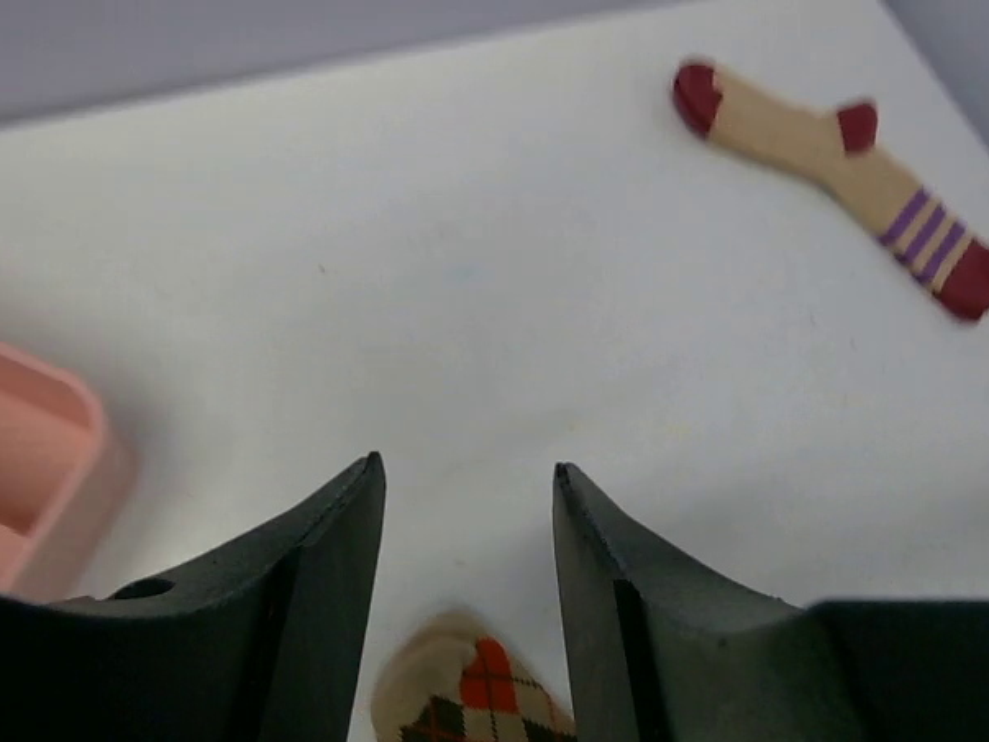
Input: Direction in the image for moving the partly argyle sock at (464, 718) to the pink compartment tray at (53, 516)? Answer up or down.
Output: up
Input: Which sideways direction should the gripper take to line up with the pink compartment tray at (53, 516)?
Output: left
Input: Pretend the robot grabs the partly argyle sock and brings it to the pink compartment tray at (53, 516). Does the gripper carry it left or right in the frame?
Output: left
